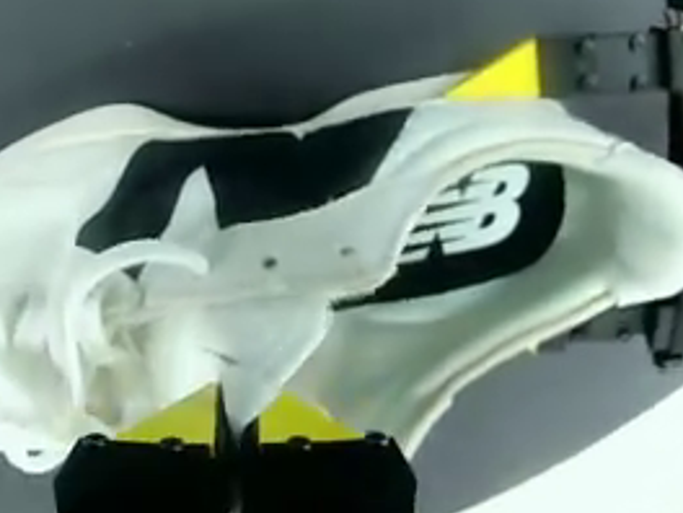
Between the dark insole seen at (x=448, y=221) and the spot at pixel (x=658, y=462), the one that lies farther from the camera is the spot at pixel (x=658, y=462).
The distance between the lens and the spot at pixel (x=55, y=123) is 7.0 in.
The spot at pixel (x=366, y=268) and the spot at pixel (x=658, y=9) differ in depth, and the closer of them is the spot at pixel (x=366, y=268).
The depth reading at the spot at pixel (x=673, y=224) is 5.8 in.
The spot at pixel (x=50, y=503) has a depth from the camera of 8.8 in.
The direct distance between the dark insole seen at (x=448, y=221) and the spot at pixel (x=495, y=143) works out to 1.9 in.
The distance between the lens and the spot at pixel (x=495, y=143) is 6.0 in.
